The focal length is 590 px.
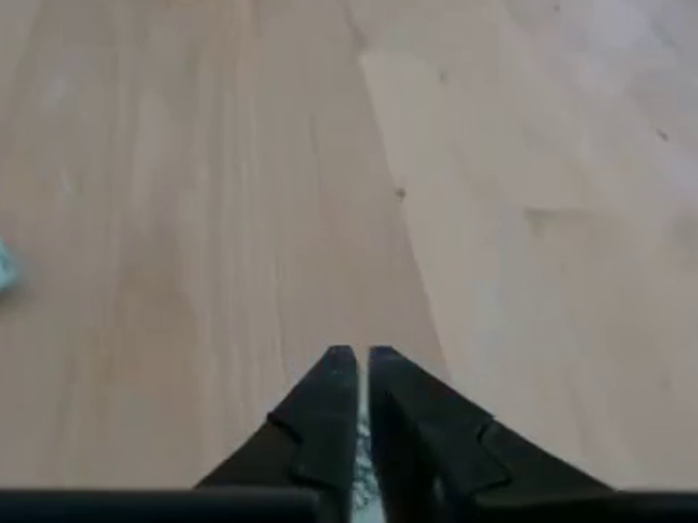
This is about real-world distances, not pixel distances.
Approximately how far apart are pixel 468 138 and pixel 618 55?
13.0cm

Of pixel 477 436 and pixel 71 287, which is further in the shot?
pixel 71 287

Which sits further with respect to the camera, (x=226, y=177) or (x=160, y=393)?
(x=226, y=177)

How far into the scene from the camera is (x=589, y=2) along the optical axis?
35.2cm

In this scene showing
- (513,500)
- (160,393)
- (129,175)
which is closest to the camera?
(513,500)

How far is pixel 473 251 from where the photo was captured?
0.20m

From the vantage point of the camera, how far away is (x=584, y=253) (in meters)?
0.21

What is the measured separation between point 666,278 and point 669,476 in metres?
0.08

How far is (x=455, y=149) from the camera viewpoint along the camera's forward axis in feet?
0.78

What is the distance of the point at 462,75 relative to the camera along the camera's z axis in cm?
27.5

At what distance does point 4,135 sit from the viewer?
0.19 metres

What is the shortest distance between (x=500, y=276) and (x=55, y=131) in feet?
0.53

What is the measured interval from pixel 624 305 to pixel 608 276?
0.01 metres

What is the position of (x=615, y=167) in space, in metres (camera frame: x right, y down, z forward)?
(0.108, -0.038, 0.250)

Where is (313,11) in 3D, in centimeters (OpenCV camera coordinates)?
(-1.8, -12.2, 28.6)

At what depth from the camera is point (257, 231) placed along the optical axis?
0.619 feet

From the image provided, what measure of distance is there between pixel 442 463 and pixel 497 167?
0.605 ft

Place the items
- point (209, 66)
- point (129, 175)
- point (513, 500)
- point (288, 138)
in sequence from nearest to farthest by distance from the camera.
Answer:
point (513, 500)
point (129, 175)
point (288, 138)
point (209, 66)

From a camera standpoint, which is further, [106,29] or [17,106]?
[106,29]

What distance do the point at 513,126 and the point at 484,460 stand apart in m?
0.21

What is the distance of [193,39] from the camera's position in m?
0.25

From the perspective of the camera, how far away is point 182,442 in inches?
5.52

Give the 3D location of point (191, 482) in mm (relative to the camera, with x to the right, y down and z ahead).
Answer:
(-37, 52, 135)
